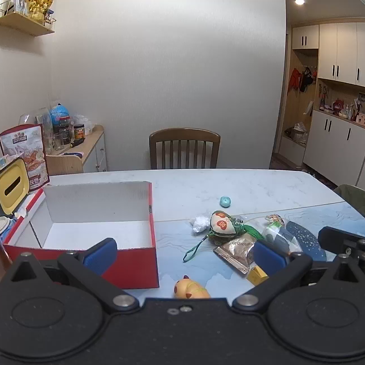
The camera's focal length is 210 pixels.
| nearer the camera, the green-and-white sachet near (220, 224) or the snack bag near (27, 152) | green-and-white sachet |
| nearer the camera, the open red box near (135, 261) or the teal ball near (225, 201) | open red box |
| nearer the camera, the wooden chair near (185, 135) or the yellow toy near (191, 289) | yellow toy |
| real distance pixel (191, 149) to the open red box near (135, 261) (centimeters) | 114.0 |
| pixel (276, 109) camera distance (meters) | 1.426 |
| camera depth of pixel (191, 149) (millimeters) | 1378 |
